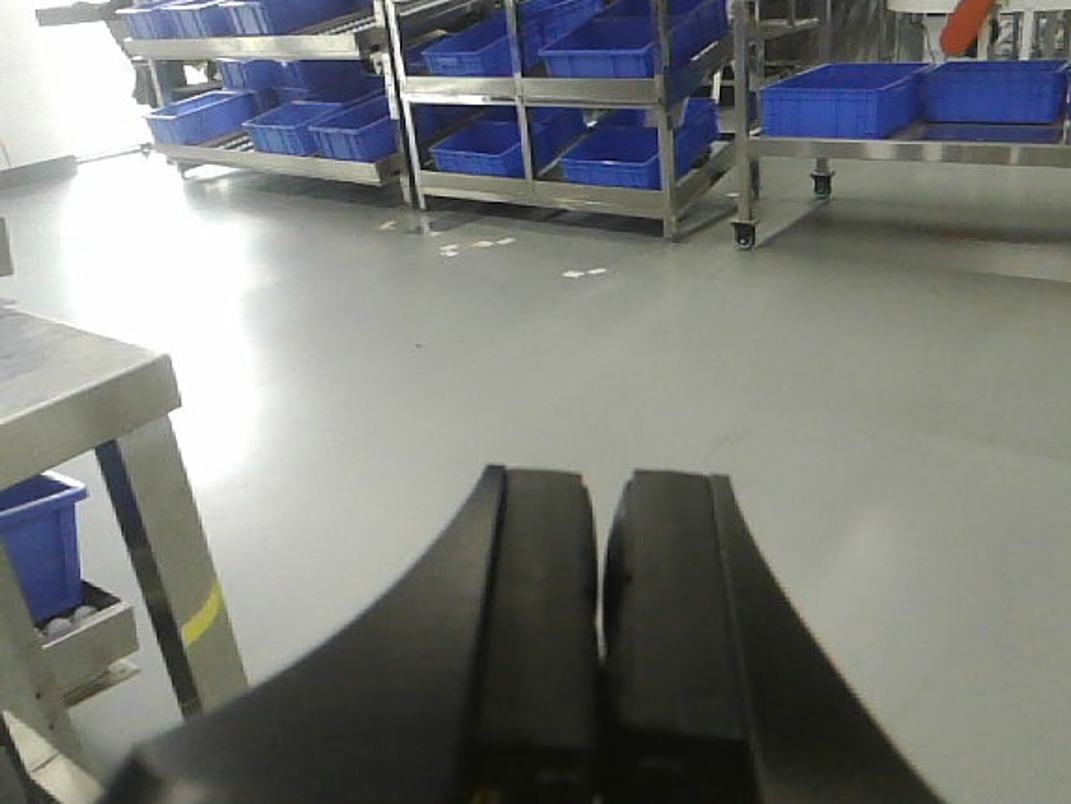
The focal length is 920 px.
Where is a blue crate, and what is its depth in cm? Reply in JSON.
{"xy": [965, 90], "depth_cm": 289.5}
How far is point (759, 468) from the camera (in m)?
1.759
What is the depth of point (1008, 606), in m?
1.360
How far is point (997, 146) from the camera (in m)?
2.541
